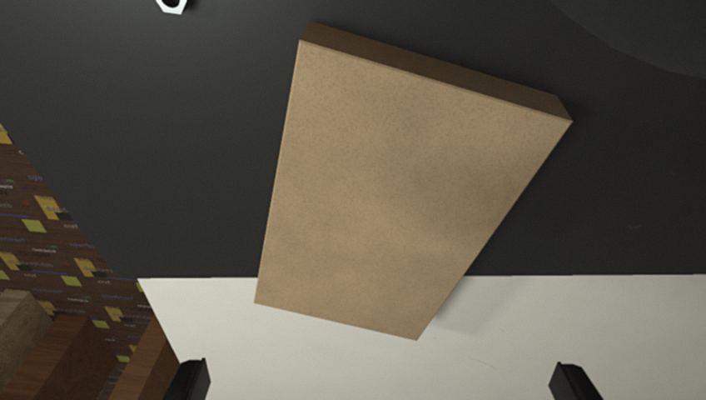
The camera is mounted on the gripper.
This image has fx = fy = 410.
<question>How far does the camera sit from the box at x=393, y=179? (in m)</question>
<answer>0.199 m</answer>
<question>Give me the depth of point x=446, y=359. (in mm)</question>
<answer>354 mm</answer>
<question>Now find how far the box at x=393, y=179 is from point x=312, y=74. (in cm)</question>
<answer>6.3 cm</answer>
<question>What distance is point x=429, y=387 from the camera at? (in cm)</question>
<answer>38.8 cm</answer>
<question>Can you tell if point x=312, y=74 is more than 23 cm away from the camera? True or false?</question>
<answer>False</answer>
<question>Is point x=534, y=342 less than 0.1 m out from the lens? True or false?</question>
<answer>False</answer>
